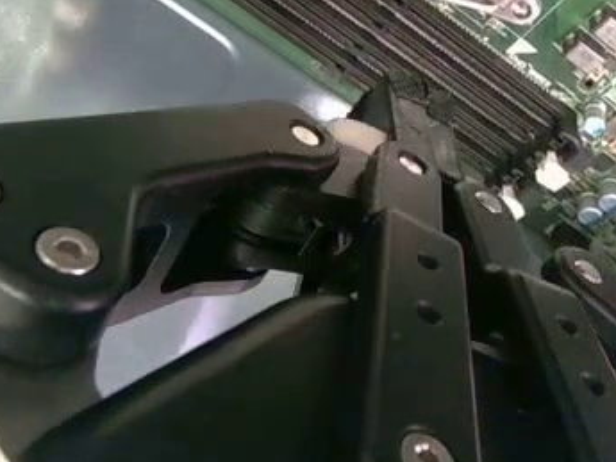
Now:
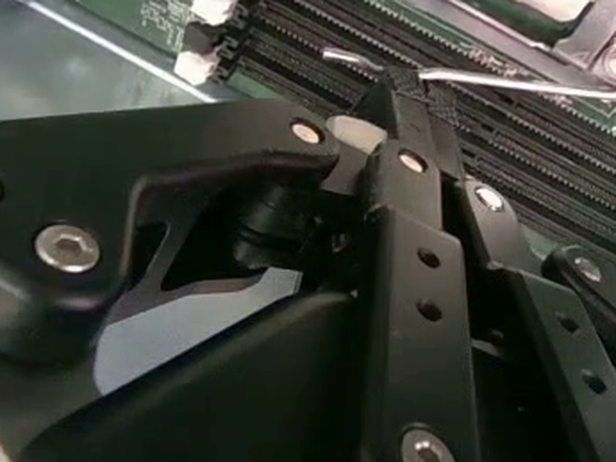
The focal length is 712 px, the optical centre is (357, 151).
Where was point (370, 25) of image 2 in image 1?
out of view
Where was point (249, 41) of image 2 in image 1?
out of view
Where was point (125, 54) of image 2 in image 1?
out of view
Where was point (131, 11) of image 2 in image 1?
out of view
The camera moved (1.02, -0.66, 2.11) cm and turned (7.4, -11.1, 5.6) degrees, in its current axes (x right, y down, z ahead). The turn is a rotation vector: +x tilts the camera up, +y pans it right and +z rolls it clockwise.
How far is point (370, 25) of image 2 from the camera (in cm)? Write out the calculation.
Match in image 1: out of view, so can't triangulate
Estimated depth ≈ 18.3 cm
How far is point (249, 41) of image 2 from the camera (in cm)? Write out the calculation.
Match in image 1: out of view, so can't triangulate
Estimated depth ≈ 19.3 cm
